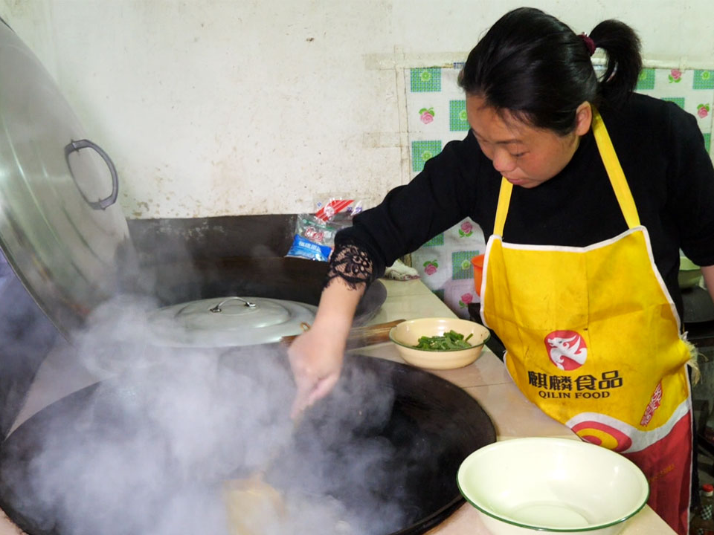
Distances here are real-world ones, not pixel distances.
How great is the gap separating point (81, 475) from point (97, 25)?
5.56 feet

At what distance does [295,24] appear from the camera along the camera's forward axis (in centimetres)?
233

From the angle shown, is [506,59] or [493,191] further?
[493,191]

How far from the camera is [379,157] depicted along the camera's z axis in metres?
2.49

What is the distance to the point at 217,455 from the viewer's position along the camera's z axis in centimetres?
130

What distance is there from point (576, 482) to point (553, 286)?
21.8 inches

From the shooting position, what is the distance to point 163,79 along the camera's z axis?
7.55 feet

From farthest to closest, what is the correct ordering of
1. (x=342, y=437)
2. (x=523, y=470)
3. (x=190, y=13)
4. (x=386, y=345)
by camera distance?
(x=190, y=13) → (x=386, y=345) → (x=342, y=437) → (x=523, y=470)

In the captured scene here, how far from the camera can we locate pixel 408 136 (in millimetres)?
2486

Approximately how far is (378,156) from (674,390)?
143cm

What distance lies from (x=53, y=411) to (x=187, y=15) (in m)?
1.58

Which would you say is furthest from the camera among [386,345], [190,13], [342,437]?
[190,13]

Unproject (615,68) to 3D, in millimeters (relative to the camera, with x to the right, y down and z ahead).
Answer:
(563, -433, 1309)

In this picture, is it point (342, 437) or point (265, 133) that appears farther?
point (265, 133)

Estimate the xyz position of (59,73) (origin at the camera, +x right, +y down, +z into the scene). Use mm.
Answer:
(-1048, -687, 2255)

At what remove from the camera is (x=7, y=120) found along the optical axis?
46.4 inches

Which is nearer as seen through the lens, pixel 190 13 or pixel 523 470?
pixel 523 470

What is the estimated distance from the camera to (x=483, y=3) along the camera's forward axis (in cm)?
239

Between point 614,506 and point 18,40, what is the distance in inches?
60.1

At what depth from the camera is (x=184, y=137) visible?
2361 millimetres

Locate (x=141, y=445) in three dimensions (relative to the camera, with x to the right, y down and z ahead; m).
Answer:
(-0.43, 0.35, 1.26)

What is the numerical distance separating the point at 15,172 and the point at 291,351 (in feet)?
1.96

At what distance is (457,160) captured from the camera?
4.95 ft
